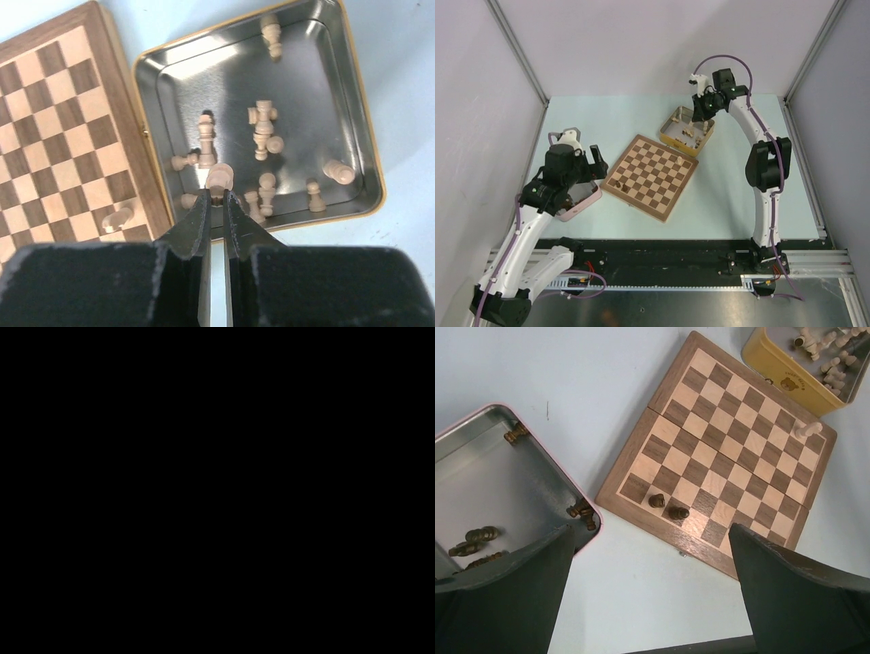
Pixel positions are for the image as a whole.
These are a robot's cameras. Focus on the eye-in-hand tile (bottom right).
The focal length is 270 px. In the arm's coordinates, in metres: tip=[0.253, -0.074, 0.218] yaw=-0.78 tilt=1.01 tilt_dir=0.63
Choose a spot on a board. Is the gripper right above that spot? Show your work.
Board: pixel (721, 456)
Spot straight below the gripper: (615, 523)
Gap right in the image ≈ 0.141 m
Gap up in the image ≈ 0.090 m
Image right, in the arm's axes = (cos(yaw), sin(yaw)) = (cos(-0.78), sin(-0.78)) = (0.711, -0.703)
Image up, in the arm's axes = (-sin(yaw), cos(yaw)) = (0.703, 0.711)
Move = gap right × image right + gap up × image up = 0.141 × (0.711, -0.703) + 0.090 × (0.703, 0.711) = (0.164, -0.035) m
New position = tip + move = (0.253, -0.074) + (0.164, -0.035) = (0.417, -0.109) m
Distance to move = √(0.164² + (-0.035)²) = 0.168 m
Lined up (within 0.02 m)? 0.168 ≥ 0.02, so no
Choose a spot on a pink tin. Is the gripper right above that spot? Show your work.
Pink tin: pixel (510, 470)
Spot straight below the gripper: (615, 523)
Gap right in the image ≈ -0.128 m
Gap up in the image ≈ 0.064 m
Image right, in the arm's axes = (cos(yaw), sin(yaw)) = (cos(-0.78), sin(-0.78)) = (0.711, -0.703)
Image up, in the arm's axes = (-sin(yaw), cos(yaw)) = (0.703, 0.711)
Move = gap right × image right + gap up × image up = -0.128 × (0.711, -0.703) + 0.064 × (0.703, 0.711) = (-0.046, 0.135) m
New position = tip + move = (0.253, -0.074) + (-0.046, 0.135) = (0.207, 0.061) m
Distance to move = √((-0.046)² + 0.135²) = 0.143 m
Lined up (within 0.02 m)? 0.143 ≥ 0.02, so no
